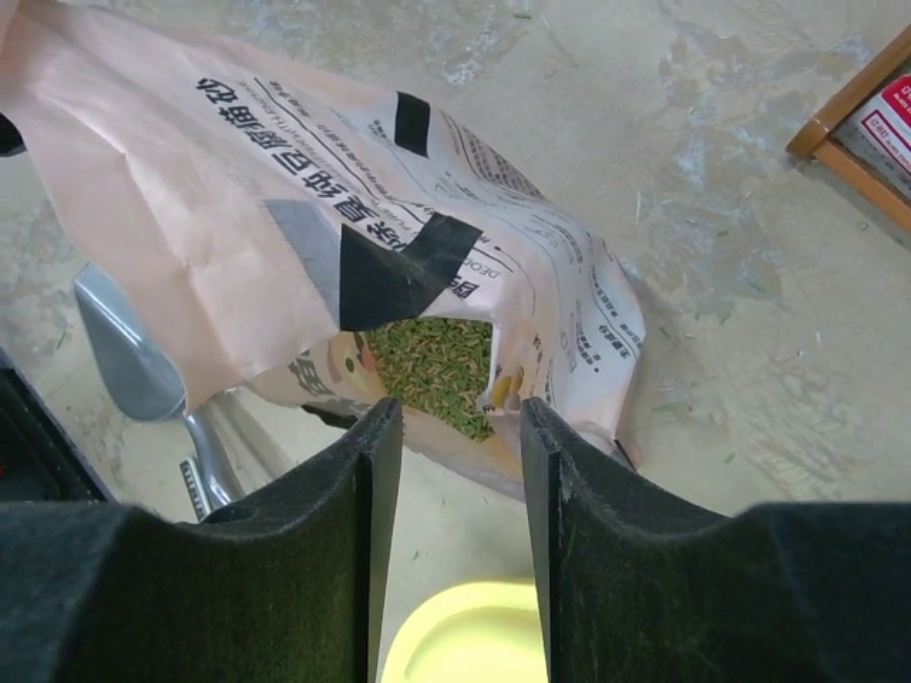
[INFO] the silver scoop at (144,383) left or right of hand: left
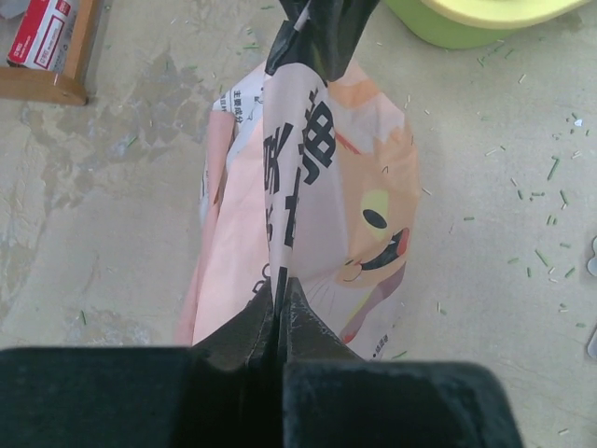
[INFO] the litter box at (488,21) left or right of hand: right
